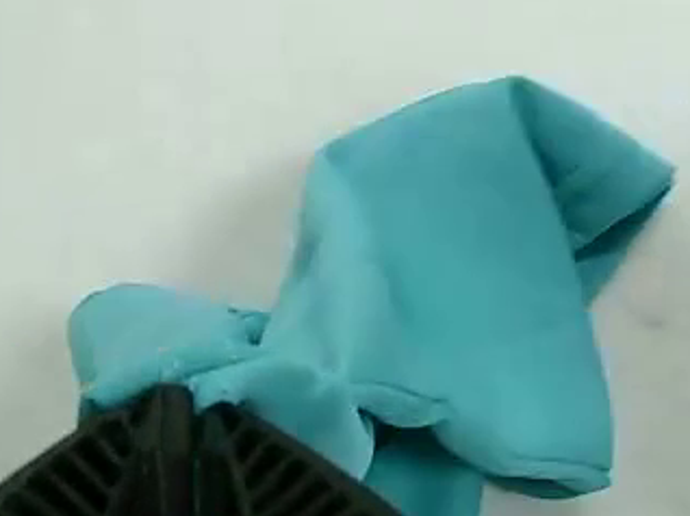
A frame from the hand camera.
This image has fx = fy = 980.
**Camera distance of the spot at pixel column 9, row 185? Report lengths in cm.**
34.5 centimeters

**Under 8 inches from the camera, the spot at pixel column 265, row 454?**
yes

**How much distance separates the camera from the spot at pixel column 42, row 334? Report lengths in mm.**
333 millimeters

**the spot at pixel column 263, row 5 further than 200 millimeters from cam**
yes

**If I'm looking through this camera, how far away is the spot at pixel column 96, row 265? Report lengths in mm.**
333 millimeters

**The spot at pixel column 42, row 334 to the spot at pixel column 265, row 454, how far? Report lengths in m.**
0.235 meters

